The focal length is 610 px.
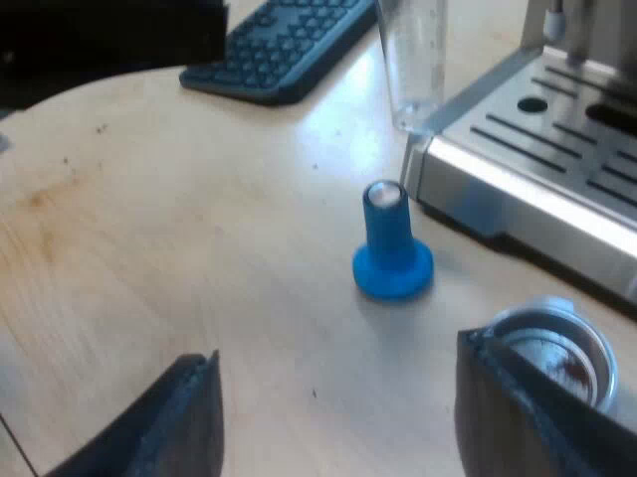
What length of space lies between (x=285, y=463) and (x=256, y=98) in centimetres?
32.3

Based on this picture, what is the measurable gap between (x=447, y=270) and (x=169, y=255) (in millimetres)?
193

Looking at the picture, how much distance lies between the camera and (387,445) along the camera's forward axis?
1.029ft

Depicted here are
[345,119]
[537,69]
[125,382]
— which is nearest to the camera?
[125,382]

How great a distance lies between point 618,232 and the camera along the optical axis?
31.3 centimetres

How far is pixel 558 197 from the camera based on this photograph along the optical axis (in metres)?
0.334

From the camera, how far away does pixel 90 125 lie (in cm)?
55.5

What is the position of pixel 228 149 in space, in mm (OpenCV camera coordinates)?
(-82, -82, 500)

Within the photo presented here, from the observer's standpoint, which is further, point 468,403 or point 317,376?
point 317,376

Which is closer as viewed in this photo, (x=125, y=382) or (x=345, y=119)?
(x=125, y=382)

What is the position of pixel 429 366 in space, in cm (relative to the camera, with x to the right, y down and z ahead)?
(5.7, 6.5, 34.0)

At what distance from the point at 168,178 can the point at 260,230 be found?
0.347 feet

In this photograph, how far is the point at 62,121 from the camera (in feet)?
1.860

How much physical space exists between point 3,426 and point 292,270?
0.636 ft

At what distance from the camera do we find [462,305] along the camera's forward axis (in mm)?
363

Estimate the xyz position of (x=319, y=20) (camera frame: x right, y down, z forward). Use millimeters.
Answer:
(-7, -219, 583)

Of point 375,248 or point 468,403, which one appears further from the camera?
point 375,248

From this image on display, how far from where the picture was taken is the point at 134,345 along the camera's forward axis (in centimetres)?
38.2

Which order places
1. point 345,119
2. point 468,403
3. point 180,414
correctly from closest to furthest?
point 180,414
point 468,403
point 345,119

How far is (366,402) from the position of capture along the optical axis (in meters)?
0.331

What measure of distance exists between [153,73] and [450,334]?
412mm

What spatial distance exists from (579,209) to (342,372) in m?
0.157

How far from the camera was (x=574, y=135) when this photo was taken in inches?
14.26
